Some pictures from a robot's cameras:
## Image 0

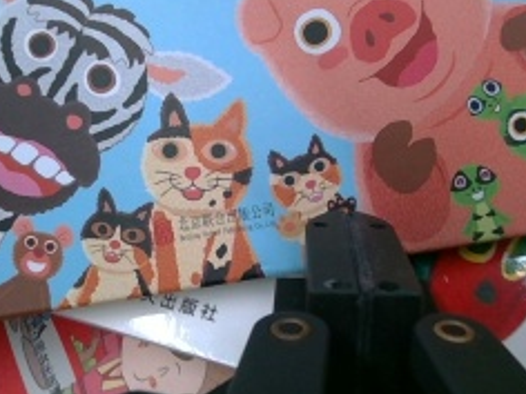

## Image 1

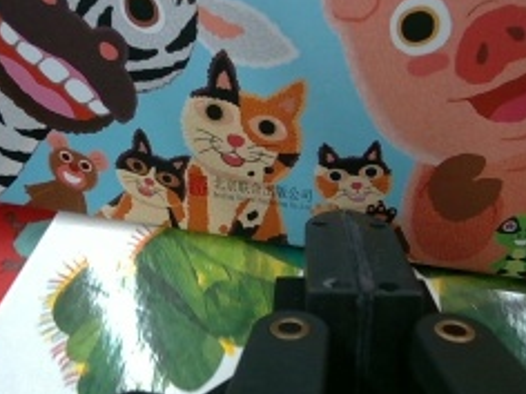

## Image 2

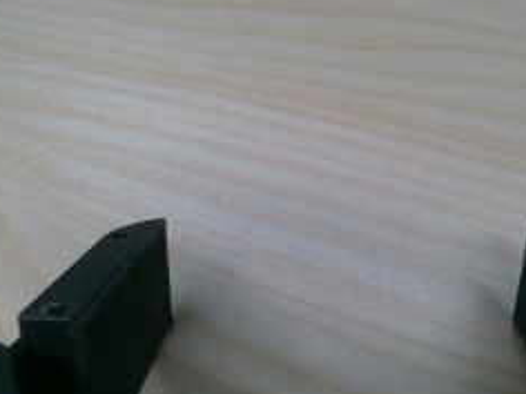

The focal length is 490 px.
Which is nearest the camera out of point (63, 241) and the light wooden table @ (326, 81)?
Point (63, 241).
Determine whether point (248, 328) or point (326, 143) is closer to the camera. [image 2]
Point (248, 328).
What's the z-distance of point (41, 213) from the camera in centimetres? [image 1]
14.8 cm.
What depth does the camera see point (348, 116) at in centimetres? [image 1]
9.6 cm.
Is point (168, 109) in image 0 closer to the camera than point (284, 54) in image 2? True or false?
True.
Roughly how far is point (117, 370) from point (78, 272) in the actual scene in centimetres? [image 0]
3.1 cm.
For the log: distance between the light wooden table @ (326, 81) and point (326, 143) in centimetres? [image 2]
2.2 cm.
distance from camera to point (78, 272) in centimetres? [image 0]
11.2 cm.
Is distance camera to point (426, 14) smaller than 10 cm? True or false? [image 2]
False.
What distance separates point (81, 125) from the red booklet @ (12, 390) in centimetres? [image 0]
7.3 cm.
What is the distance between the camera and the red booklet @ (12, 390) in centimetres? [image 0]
12.9 cm.
